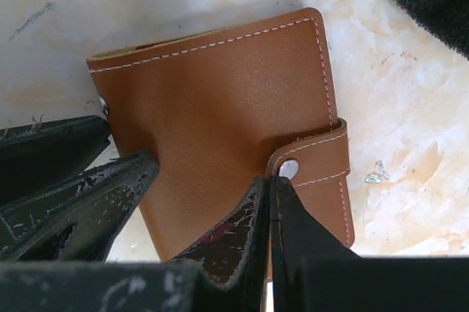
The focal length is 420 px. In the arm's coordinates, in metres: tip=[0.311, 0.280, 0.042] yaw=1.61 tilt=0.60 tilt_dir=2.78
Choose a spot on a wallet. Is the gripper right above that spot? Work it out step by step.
Wallet: at (218, 96)
Going straight down, the gripper lands at: (257, 156)
Error right in the picture ≈ -0.017 m
Error up in the picture ≈ 0.030 m
Picture right, in the arm's axes = (cos(yaw), sin(yaw)) = (cos(1.61), sin(1.61)) = (-0.039, 0.999)
Picture up, in the arm's axes = (-sin(yaw), cos(yaw)) = (-0.999, -0.039)
Move = error right × picture right + error up × picture up = -0.017 × (-0.039, 0.999) + 0.030 × (-0.999, -0.039) = (-0.029, -0.018) m
Target = tip + move = (0.311, 0.280) + (-0.029, -0.018) = (0.282, 0.262) m
Length of the move = √((-0.029)² + (-0.018)²) = 0.034 m
Lined up (within 0.02 m)? 0.034 ≥ 0.02, so no
